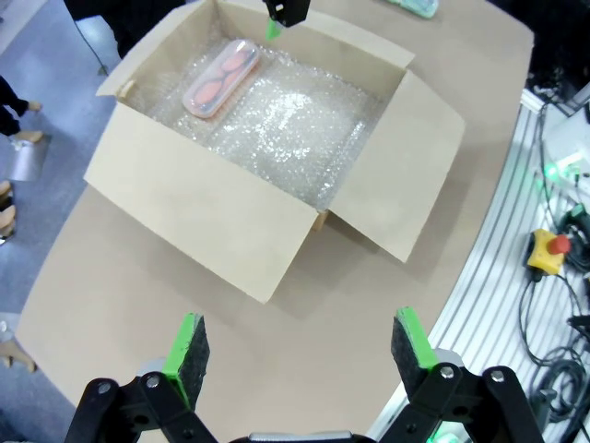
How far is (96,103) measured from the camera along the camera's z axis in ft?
5.143

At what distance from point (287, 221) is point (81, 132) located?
66.91 inches

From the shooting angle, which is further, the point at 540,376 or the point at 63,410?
the point at 63,410

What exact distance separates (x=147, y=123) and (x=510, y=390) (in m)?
0.472

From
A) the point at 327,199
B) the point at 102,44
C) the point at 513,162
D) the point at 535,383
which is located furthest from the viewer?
the point at 102,44

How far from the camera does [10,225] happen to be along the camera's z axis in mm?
1335

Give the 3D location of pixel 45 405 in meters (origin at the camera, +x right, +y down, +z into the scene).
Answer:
(-1.254, 0.901, 1.165)

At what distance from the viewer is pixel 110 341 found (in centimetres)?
44.7

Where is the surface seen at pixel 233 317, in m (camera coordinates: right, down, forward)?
(-0.086, 0.129, 0.455)

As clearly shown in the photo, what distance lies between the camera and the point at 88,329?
1.480ft

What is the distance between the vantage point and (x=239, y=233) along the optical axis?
1.300 ft

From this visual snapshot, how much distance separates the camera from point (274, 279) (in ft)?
1.281

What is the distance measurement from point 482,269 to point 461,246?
19.6cm

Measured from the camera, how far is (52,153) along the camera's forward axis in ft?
4.908

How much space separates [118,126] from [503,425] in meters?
0.516

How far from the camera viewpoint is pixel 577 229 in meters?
0.609

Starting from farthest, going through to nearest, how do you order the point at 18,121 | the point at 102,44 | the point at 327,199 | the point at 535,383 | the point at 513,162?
the point at 102,44 → the point at 18,121 → the point at 513,162 → the point at 535,383 → the point at 327,199

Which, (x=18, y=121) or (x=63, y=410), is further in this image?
(x=18, y=121)

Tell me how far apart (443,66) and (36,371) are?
6.586 ft

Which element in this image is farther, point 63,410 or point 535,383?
point 63,410

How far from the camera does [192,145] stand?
0.405 m

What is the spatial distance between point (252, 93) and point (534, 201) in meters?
0.668

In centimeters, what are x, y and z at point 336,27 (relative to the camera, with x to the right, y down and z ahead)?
(6.7, -31.4, 46.1)
